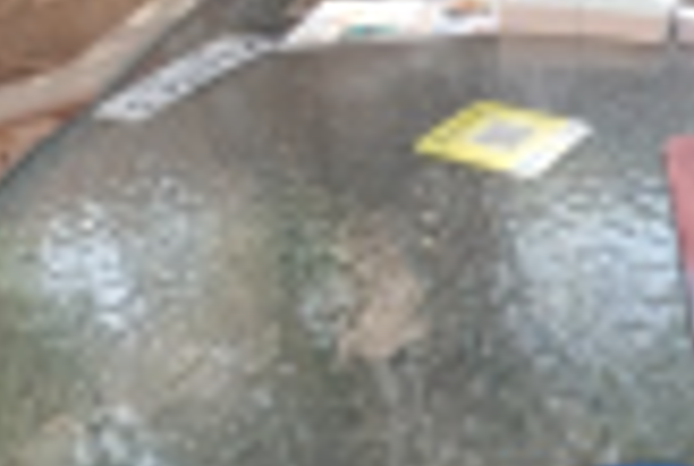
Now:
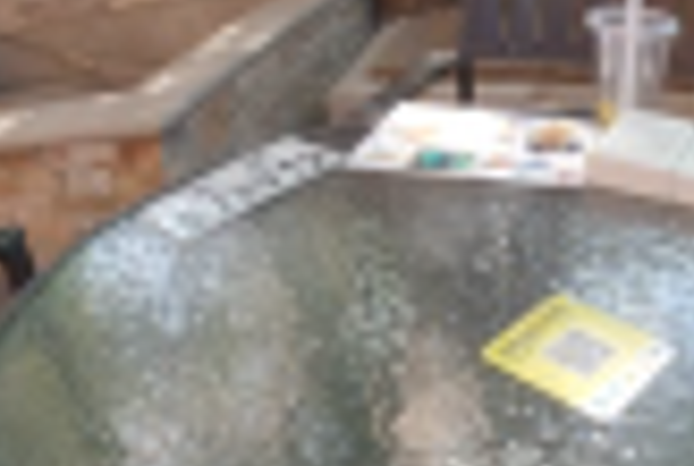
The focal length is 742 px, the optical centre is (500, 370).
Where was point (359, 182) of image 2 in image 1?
[291, 60]
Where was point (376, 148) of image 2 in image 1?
[304, 34]
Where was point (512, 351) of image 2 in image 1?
[441, 141]
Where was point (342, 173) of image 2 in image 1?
[275, 55]
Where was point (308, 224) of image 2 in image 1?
[248, 97]
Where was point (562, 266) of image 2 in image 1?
[483, 86]
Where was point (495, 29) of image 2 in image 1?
out of view
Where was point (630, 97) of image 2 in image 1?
out of view
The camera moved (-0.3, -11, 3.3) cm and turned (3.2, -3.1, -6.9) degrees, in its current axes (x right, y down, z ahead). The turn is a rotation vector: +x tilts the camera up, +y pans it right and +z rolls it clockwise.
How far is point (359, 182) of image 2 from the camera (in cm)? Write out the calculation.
In image 1: (291, 60)
Lens distortion: too large to triangulate
Depth by eye ≈ 60.5 cm
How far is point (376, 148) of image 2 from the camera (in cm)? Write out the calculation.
In image 1: (304, 34)
Lens distortion: too large to triangulate
Depth by eye ≈ 65.5 cm
